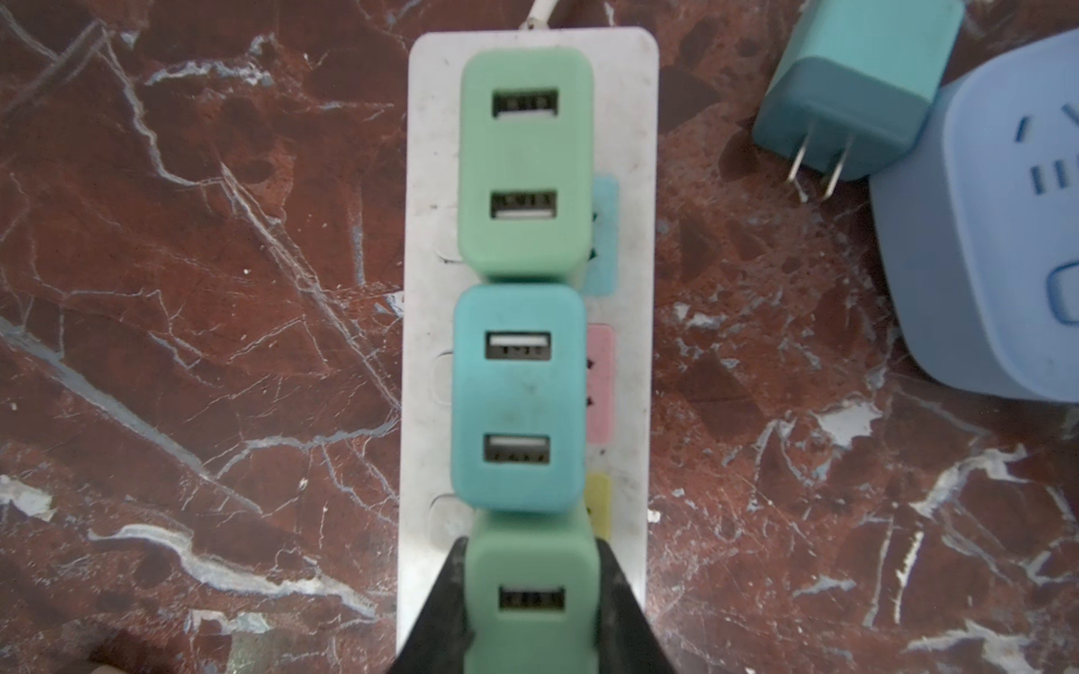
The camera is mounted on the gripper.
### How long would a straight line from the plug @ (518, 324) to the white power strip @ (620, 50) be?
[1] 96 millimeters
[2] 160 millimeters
1

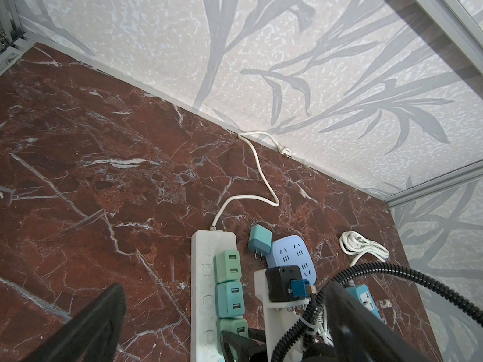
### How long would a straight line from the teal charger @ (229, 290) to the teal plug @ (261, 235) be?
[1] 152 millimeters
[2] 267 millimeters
1

